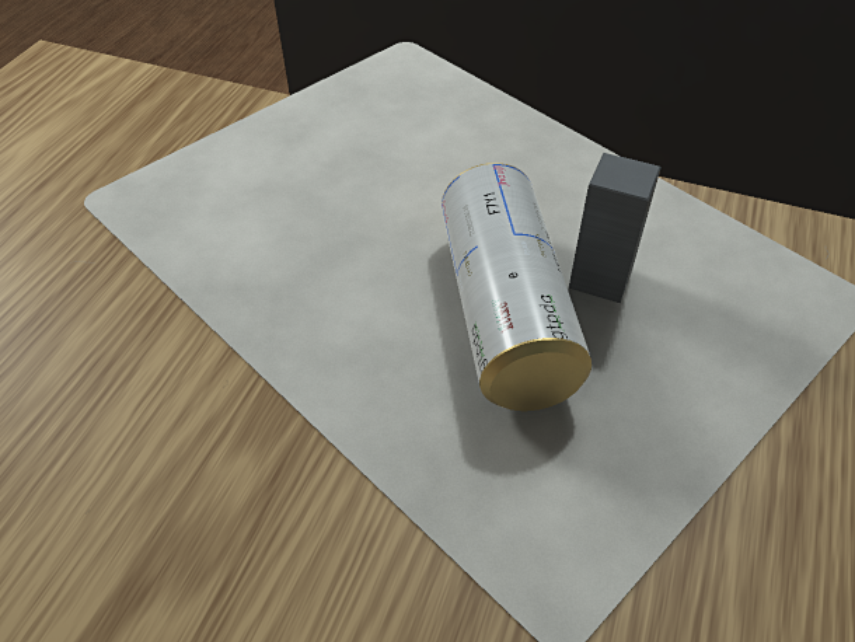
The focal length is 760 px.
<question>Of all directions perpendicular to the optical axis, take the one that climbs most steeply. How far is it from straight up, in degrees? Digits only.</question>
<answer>49</answer>
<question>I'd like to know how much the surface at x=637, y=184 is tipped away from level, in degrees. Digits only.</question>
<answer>0</answer>
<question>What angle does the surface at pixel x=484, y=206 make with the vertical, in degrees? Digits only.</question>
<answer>70</answer>
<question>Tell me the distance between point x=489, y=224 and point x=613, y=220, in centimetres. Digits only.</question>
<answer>6.2</answer>
